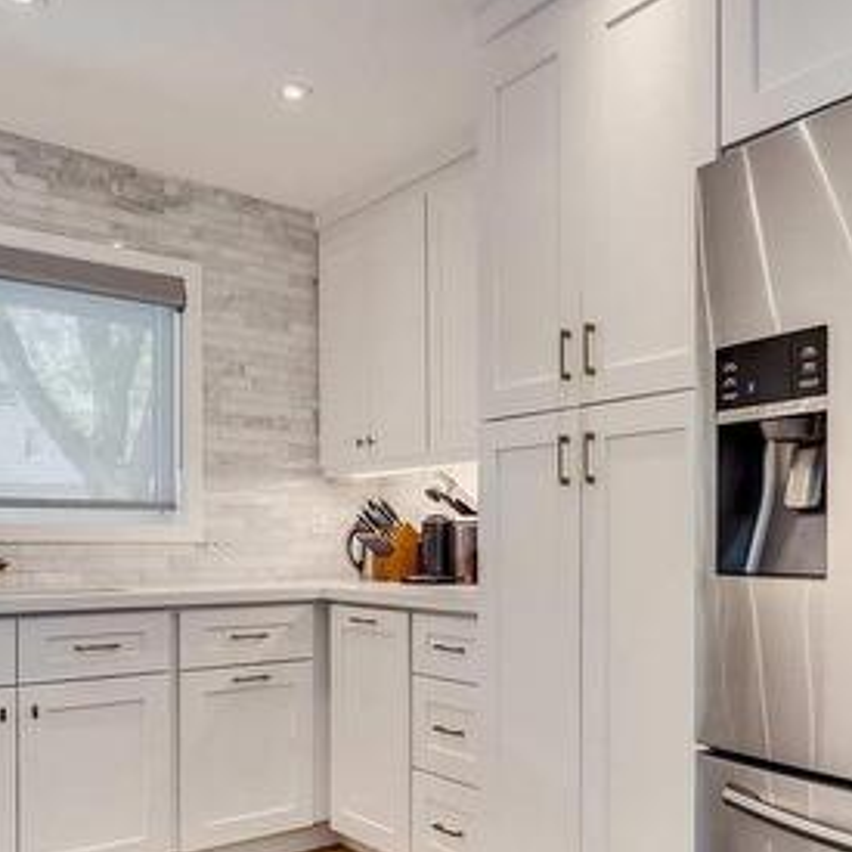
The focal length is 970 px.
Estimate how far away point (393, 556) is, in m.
3.566
